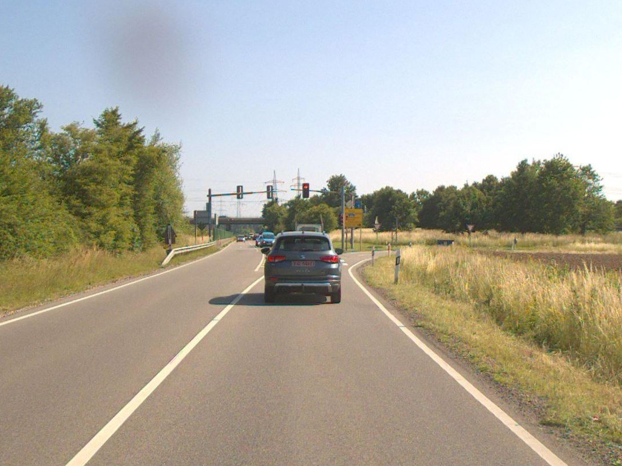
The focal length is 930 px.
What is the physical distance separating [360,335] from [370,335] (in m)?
0.35

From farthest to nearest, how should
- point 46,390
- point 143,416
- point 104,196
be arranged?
point 104,196 > point 46,390 > point 143,416

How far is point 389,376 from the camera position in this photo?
10.2 metres

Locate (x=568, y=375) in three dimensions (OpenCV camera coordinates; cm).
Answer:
(295, 156, 1060)

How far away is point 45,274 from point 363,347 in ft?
53.9

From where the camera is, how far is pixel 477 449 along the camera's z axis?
22.3 feet

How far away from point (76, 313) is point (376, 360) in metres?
8.27

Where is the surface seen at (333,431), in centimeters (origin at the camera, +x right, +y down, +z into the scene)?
(18, 149, 727)

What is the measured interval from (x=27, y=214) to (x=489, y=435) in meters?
24.6

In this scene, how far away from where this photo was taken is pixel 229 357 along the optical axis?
461 inches

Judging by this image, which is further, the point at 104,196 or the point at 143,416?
the point at 104,196

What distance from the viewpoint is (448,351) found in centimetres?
1262

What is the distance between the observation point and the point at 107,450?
6614 mm

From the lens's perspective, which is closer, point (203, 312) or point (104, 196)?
point (203, 312)

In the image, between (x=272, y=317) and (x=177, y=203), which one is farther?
(x=177, y=203)

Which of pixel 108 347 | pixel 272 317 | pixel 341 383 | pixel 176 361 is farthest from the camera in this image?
pixel 272 317

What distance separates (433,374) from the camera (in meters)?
10.6

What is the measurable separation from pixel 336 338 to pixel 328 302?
24.5 feet

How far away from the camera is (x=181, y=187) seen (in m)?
70.8

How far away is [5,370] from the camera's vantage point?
10.3m

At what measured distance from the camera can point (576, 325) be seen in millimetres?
13801

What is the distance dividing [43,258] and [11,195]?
2.39 meters

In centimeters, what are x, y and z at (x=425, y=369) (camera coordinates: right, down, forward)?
(133, 152, 1074)
